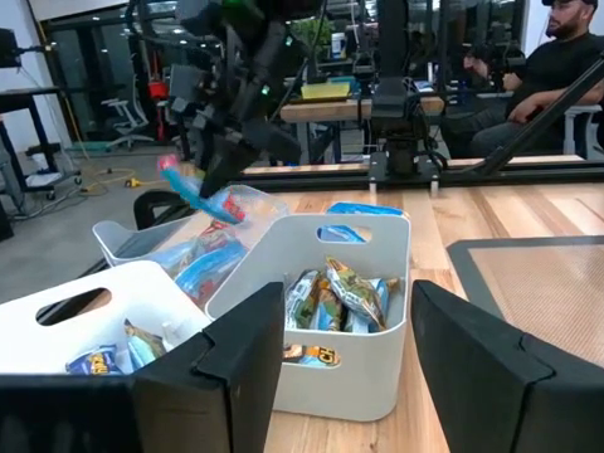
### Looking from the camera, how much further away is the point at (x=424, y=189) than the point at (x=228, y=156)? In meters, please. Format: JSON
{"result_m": 0.258}

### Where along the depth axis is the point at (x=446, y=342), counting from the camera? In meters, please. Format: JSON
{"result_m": 0.083}

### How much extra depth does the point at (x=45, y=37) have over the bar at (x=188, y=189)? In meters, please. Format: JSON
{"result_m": 3.619}

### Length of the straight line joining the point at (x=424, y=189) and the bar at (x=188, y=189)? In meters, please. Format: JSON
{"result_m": 0.422}

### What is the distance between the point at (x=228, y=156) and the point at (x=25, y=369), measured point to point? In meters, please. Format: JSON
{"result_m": 0.263}

